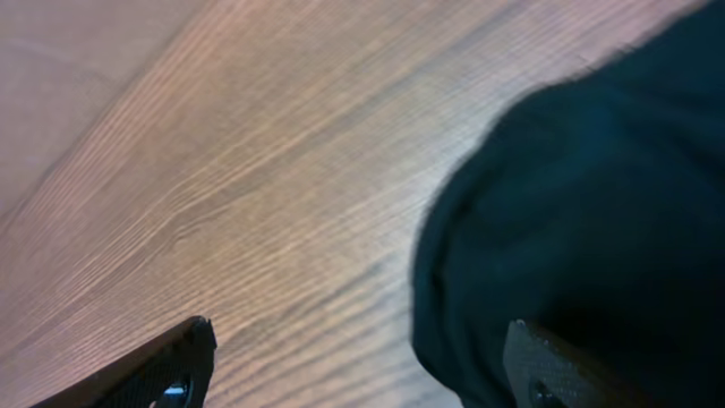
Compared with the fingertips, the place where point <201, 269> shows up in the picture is higher.
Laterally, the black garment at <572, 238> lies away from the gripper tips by 9 centimeters to the right.
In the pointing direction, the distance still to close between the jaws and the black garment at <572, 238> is 6 centimeters.
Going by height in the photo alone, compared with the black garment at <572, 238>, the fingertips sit lower.
